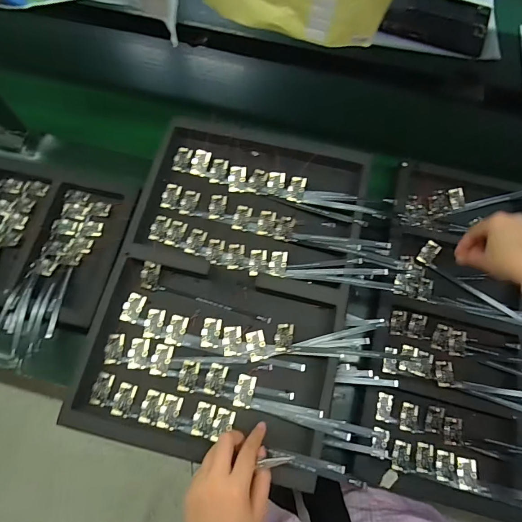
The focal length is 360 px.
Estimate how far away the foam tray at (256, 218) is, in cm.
49.6
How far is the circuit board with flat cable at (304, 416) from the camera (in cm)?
41.2
